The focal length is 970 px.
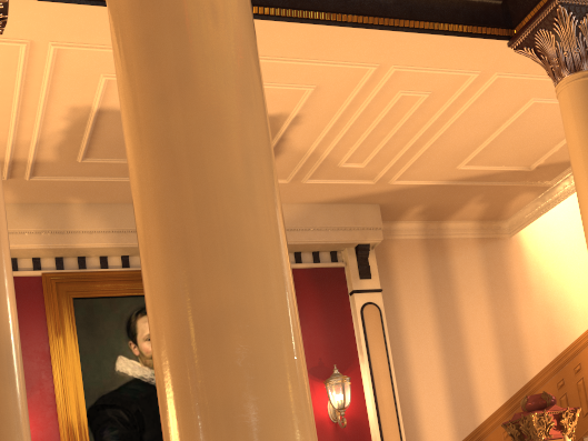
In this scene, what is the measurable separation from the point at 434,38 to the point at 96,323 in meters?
4.56

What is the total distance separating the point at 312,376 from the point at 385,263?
6.27 feet

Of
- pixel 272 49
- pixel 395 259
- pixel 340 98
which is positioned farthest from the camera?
pixel 395 259

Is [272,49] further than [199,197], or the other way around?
[272,49]

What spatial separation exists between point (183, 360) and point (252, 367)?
15 cm

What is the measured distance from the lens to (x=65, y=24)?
754 centimetres

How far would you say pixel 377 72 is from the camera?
880 cm

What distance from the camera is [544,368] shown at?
40.5 ft

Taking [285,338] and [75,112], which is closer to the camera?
[285,338]

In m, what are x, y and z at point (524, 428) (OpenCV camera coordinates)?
(1.86, 1.63, 7.51)

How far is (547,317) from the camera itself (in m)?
12.7

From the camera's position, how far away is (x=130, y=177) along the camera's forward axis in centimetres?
239

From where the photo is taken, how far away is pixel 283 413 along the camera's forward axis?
2099 millimetres

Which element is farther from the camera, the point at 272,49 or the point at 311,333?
the point at 311,333

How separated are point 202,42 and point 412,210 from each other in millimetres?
9810

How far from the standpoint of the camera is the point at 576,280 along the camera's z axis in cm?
1305

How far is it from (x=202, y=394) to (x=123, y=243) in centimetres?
852

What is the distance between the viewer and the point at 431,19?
7.48m

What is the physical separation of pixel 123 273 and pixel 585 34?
217 inches

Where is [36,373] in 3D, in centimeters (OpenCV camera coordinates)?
(-262, 156, 1000)

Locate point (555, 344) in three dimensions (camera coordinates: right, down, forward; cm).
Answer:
(346, 160, 1254)

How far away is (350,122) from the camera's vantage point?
376 inches

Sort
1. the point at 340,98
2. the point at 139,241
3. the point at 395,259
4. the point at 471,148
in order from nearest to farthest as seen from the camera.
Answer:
1. the point at 139,241
2. the point at 340,98
3. the point at 471,148
4. the point at 395,259
